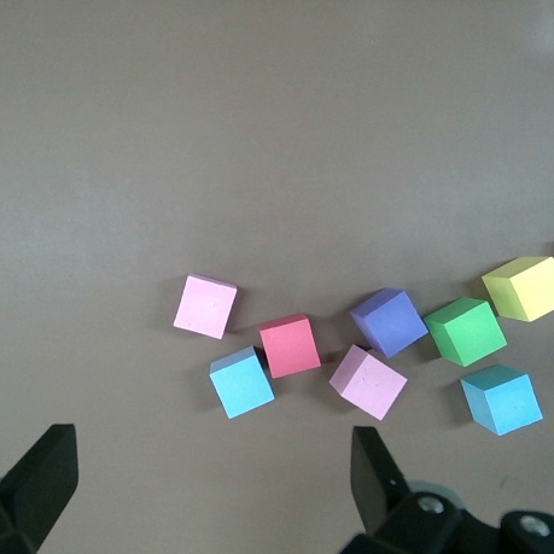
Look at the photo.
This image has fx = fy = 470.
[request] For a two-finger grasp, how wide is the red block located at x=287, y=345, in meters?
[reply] 0.060 m
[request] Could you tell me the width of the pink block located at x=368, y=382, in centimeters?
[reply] 7.8 cm
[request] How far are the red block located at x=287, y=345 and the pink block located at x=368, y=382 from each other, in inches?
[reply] 4.2 in
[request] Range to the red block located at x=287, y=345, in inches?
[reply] 22.0 in
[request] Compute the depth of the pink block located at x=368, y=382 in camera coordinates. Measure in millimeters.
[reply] 561 mm
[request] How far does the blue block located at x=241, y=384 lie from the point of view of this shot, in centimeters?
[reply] 55.7 cm
